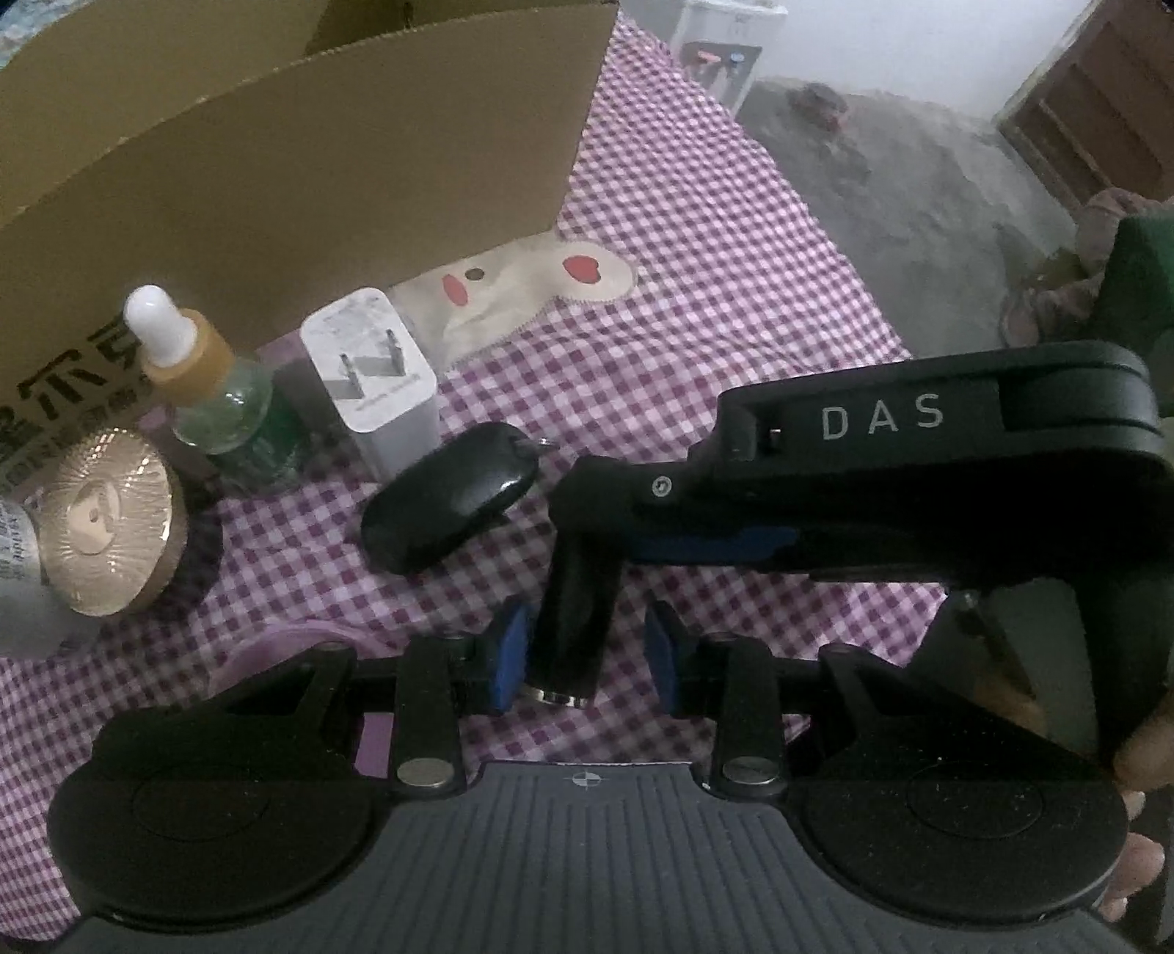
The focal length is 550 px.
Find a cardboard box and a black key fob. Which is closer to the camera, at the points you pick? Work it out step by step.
Cardboard box: pixel (266, 160), depth: about 10.8 cm
Black key fob: pixel (454, 492), depth: about 16.6 cm
Depths: 10.8 < 16.6
Closer: cardboard box
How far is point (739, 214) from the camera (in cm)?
24.9
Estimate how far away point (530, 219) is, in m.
0.206
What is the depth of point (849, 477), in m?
0.079
